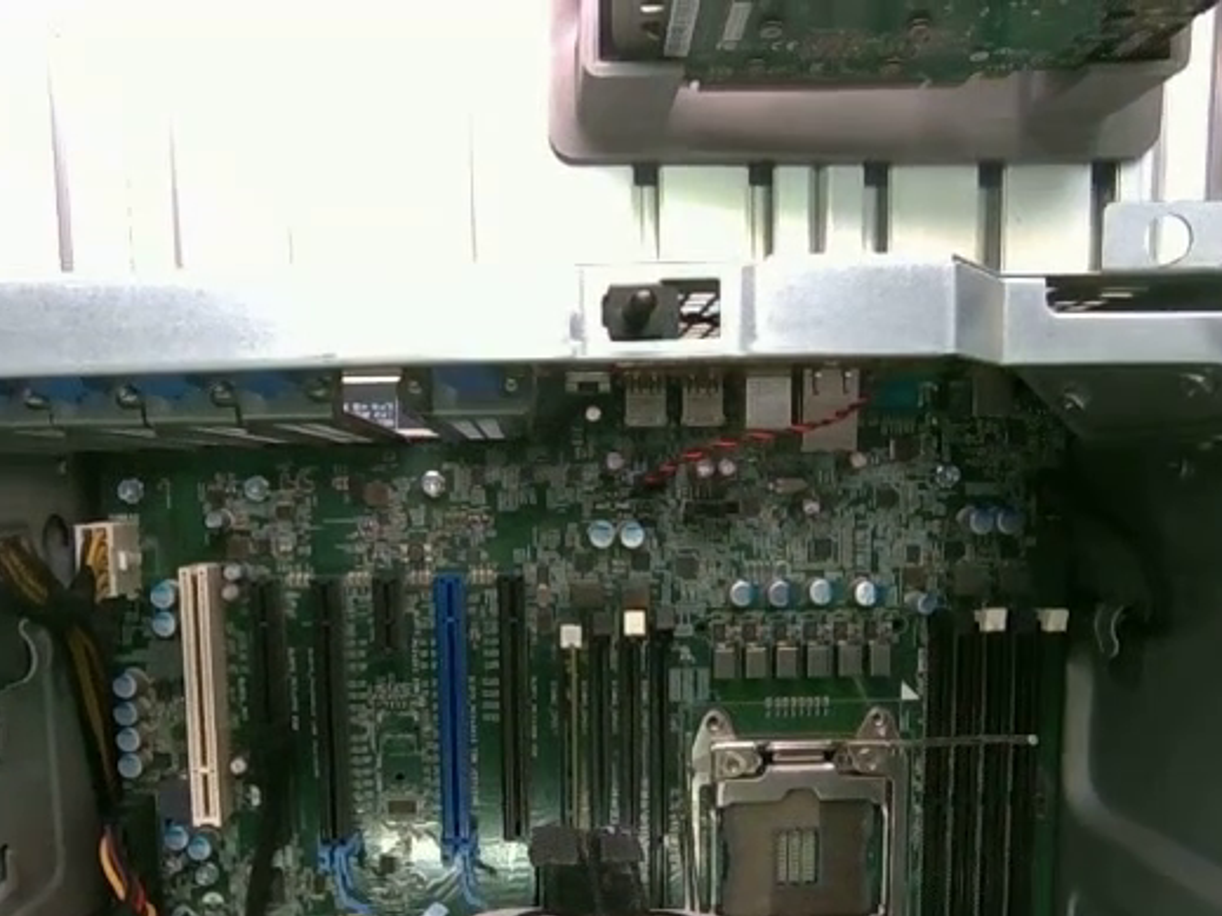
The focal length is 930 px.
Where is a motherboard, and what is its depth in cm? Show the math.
Location: (674, 622)
Edge pixels: (113, 690), (1031, 671)
Apparent size = √((1031 − 113)² + (690 − 671)²) = 918 px
True size ≈ 31.0 cm
Depth = focal length × true size / apparent size = 930 × 31.0 / 918 = 31.4 cm
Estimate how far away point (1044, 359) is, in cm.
17.3
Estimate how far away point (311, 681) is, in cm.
31.6
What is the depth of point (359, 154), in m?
0.318
